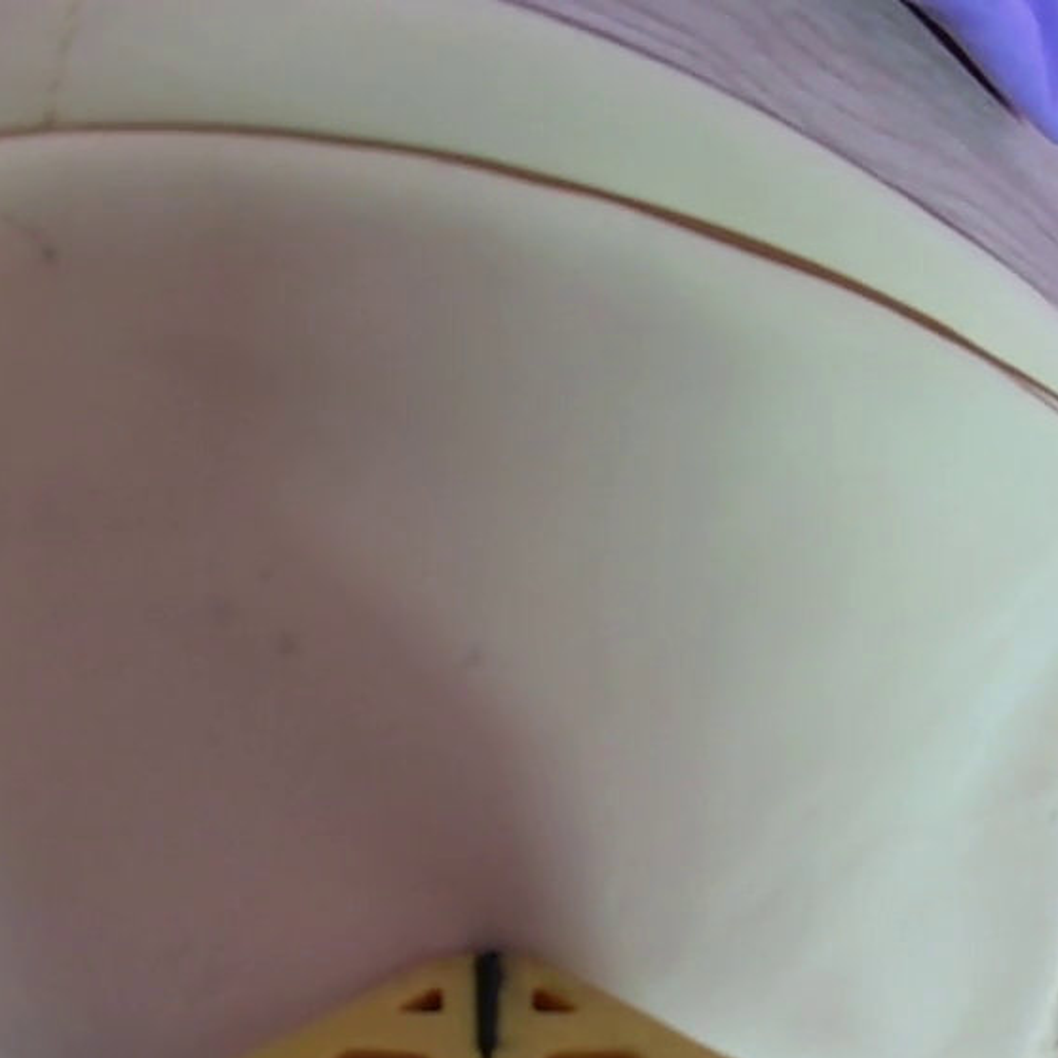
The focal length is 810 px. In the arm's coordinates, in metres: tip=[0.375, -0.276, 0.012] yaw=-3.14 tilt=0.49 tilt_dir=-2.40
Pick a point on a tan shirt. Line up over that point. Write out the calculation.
Tan shirt: pixel (468, 570)
Where the gripper would land: (496, 982)
Offset right in the picture ≈ -0.004 m
Offset up in the picture ≈ 0.052 m
Picture right, in the arm's axes = (cos(yaw), sin(yaw)) = (cos(-3.14), sin(-3.14)) = (-1.000, -0.002)
Picture up, in the arm's axes = (-sin(yaw), cos(yaw)) = (0.002, -1.000)
Move = offset right · picture right + offset up · picture up = -0.004 · (-1.000, -0.002) + 0.052 · (0.002, -1.000) = (0.004, -0.052) m
Target = tip + move = (0.375, -0.276) + (0.004, -0.052) = (0.379, -0.328) m
Length of the move = √(0.004² + (-0.052)²) = 0.052 m
Lined up to begin with (within 0.02 m)? 0.052 ≥ 0.02, so no
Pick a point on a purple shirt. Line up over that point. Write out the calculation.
Purple shirt: pixel (1026, 56)
Where the gripper would land: (496, 982)
Offset right in the picture ≈ 0.093 m
Offset up in the picture ≈ 0.144 m
Picture right, in the arm's axes = (cos(yaw), sin(yaw)) = (cos(-3.14), sin(-3.14)) = (-1.000, -0.002)
Picture up, in the arm's axes = (-sin(yaw), cos(yaw)) = (0.002, -1.000)
Move = offset right · picture right + offset up · picture up = 0.093 · (-1.000, -0.002) + 0.144 · (0.002, -1.000) = (-0.093, -0.144) m
Target = tip + move = (0.375, -0.276) + (-0.093, -0.144) = (0.282, -0.420) m
Length of the move = √((-0.093)² + (-0.144)²) = 0.171 m
Lined up to begin with (within 0.02 m)? 0.171 ≥ 0.02, so no
